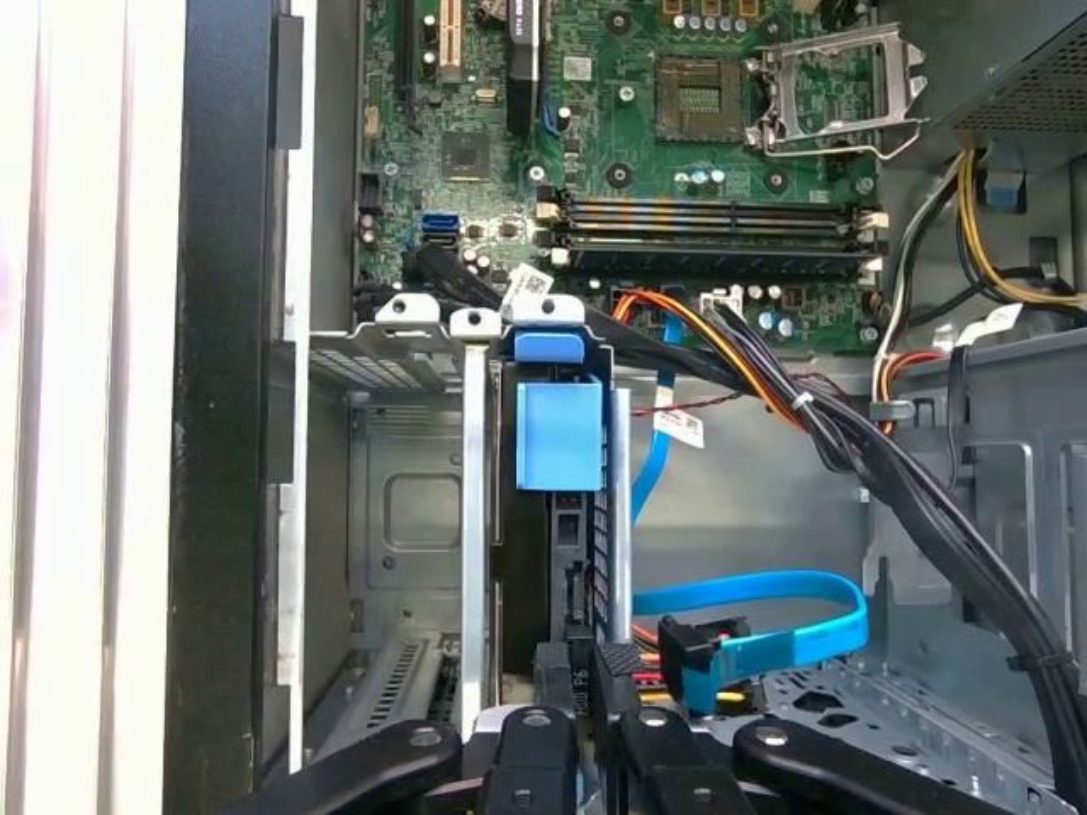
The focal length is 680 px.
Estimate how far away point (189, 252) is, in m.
0.14
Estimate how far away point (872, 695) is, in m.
0.27
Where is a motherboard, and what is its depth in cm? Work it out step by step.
Location: (568, 136)
Opposite edges: (359, 177), (875, 177)
Size in pixels = 875 − 359 = 516 px
Real size ≈ 24.1 cm
Distance = focal length × real size ÷ size in pixels = 680 × 24.1 ÷ 516 = 31.8 cm
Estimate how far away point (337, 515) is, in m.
0.29
